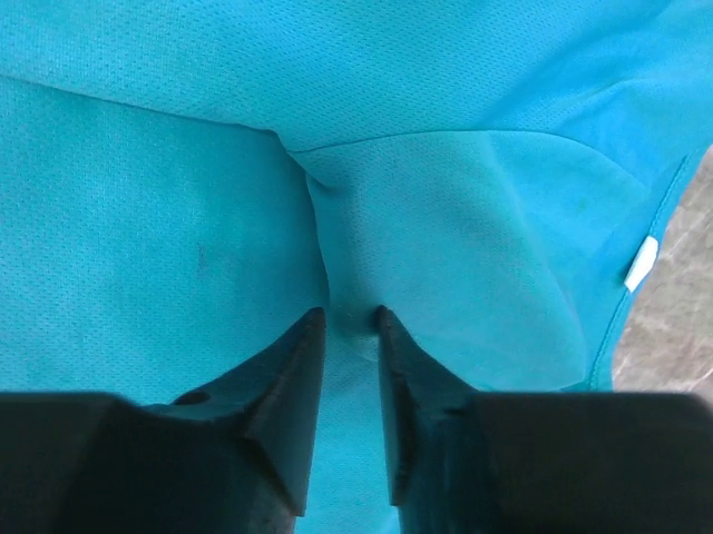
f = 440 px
How much further away from here is pixel (653, 340) than pixel (437, 316)? Roughly is fine.

10 cm

From where the camera sits, does pixel (442, 134) lie nearer than pixel (75, 220)? Answer yes or no.

no

In this picture, how far from the camera is pixel (248, 217)? Roughly is fine.

14 cm

camera to pixel (663, 151) distance pls
Roughly is fine.

20 cm

